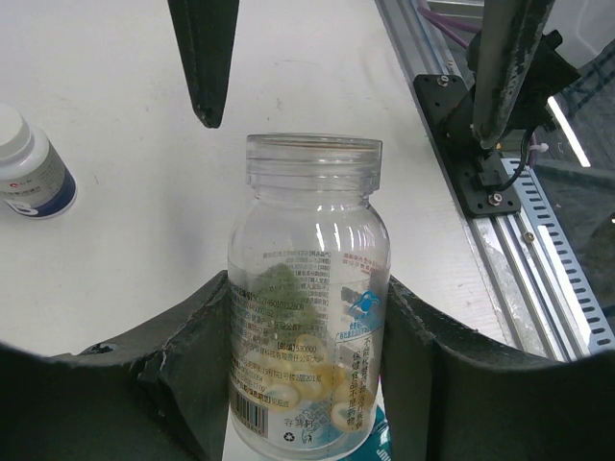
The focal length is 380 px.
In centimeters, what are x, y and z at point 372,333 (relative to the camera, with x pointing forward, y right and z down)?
(10.7, 1.8, 2.8)

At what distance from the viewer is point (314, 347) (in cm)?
10.1

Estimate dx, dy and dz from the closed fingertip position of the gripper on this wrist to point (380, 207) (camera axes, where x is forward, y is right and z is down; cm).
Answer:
(22.7, 7.2, -4.4)

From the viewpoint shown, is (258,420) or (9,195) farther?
(9,195)

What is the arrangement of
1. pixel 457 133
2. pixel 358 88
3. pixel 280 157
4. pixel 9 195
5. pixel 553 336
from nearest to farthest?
1. pixel 280 157
2. pixel 9 195
3. pixel 553 336
4. pixel 457 133
5. pixel 358 88

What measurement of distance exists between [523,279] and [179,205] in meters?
0.344

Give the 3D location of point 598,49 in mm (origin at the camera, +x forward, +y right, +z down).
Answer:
(291, 227, -144)

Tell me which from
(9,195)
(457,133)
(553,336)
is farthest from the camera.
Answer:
(457,133)

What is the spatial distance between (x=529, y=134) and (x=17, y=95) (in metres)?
0.494

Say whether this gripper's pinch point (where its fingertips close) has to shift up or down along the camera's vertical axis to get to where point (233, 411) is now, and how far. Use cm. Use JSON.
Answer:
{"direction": "down", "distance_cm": 3.7}

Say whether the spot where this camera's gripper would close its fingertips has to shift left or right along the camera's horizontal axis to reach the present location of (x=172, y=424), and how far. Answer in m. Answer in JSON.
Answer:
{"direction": "left", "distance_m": 0.027}

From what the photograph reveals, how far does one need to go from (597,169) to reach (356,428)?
0.523 meters

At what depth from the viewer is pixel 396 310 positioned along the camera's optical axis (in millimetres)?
108

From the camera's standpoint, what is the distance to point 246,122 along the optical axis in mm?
386

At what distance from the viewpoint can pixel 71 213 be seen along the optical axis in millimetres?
310

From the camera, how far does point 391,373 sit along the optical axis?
11.4 cm

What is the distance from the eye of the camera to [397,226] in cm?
37.2

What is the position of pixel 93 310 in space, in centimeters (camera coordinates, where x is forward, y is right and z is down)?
(28.3, -16.3, 5.8)

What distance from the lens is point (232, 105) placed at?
0.392 metres

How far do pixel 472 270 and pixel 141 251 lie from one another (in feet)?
1.002

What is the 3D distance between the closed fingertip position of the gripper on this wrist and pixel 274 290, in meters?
0.051

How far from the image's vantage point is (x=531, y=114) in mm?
339

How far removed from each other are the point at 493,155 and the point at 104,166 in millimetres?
406

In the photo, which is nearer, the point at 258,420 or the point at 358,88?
the point at 258,420

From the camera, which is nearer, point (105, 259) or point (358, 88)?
point (105, 259)

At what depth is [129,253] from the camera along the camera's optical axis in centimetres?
30.7

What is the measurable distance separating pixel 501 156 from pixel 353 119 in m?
0.185
